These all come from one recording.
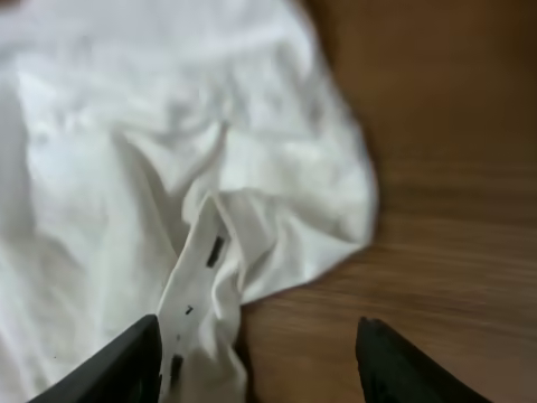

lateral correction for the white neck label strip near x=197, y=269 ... Left 0.035 m
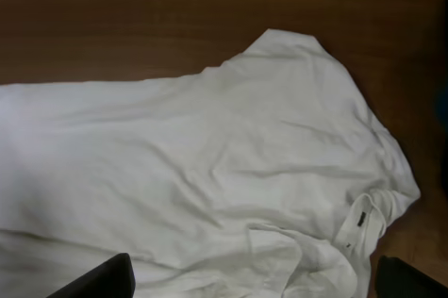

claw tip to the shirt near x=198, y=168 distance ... 0.261 m
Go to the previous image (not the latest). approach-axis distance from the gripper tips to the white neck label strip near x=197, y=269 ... 0.079 m
